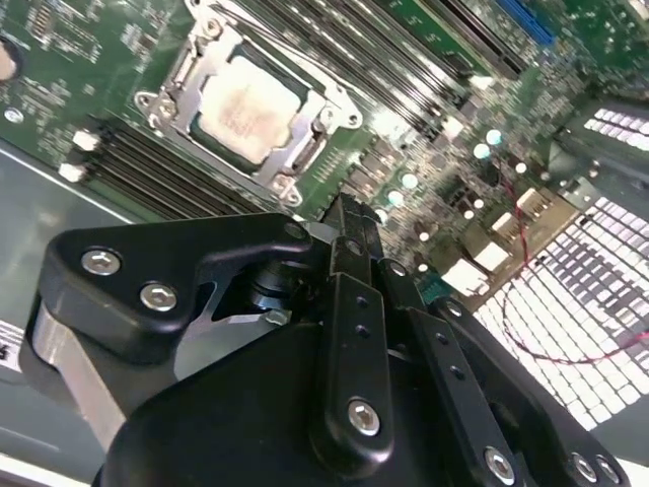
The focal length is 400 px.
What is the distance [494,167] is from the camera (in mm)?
225

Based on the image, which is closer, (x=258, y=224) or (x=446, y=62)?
(x=258, y=224)

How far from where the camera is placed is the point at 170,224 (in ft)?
0.290

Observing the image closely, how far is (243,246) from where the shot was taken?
0.095 meters

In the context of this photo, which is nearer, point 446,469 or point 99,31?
point 446,469

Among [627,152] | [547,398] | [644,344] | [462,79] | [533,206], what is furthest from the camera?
[533,206]

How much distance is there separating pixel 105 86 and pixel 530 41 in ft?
0.706

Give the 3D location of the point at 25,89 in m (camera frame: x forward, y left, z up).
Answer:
(0.203, 0.152, 0.078)

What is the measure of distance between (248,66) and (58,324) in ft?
0.524

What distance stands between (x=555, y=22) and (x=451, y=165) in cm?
8.0

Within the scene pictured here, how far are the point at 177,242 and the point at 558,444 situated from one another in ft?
0.288

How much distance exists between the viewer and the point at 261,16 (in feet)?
0.619

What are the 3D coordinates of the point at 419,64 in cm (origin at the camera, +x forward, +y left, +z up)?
(19.9, -4.8, 8.8)

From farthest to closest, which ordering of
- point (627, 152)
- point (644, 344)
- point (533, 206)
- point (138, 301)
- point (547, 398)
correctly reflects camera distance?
point (533, 206) > point (627, 152) > point (644, 344) > point (547, 398) > point (138, 301)

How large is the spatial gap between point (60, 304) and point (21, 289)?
255 mm

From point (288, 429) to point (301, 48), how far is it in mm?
182

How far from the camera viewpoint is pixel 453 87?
20.4 centimetres

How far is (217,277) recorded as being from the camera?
90 millimetres

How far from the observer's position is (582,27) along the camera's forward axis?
0.527 feet

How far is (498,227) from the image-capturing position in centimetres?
22.9

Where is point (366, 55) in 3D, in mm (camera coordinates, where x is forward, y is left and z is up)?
(198, -22, 92)

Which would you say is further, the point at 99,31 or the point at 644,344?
the point at 99,31

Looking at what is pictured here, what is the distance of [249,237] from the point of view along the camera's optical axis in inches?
3.89
